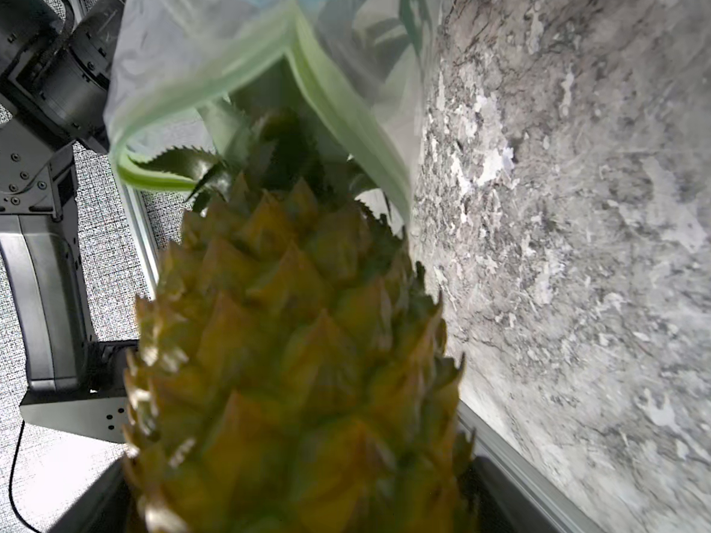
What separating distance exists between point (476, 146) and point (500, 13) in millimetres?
78

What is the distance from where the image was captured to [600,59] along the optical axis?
0.178 m

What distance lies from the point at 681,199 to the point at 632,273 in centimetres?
3.9

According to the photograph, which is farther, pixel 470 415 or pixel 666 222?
pixel 470 415

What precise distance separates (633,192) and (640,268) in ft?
0.102

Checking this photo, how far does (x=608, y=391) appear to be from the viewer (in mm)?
230

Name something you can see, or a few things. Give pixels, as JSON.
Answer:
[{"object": "pineapple", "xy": [289, 371]}]

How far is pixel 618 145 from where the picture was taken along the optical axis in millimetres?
182

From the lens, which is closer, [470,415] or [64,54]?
[64,54]

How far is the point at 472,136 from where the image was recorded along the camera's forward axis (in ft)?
0.931

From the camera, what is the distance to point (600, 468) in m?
0.256

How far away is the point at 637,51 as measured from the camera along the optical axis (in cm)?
16.3

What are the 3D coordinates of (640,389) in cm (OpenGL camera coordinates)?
(13.1, -5.3, -20.9)

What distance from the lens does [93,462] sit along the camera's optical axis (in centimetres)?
79.2

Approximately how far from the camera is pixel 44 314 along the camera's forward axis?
1.082ft

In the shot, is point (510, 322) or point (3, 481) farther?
point (3, 481)

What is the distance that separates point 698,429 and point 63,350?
17.61 inches

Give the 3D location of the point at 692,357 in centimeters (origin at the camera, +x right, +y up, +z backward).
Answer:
(13.1, -3.3, -18.0)
